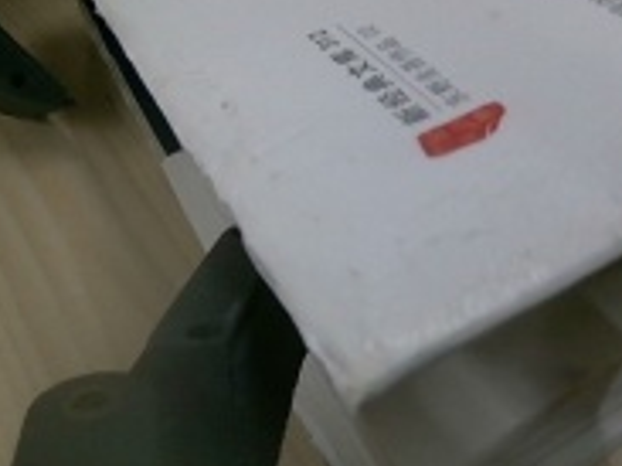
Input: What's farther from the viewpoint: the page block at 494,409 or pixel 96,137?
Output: Pixel 96,137.
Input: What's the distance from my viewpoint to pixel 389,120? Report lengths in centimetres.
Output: 8.3 cm.
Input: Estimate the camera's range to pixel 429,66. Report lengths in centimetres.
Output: 8.8 cm.
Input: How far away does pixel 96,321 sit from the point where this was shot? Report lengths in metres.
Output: 0.148 m.
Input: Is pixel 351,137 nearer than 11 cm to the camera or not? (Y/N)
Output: Y.
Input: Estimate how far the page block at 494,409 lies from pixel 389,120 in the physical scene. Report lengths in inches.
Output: 1.6 in.
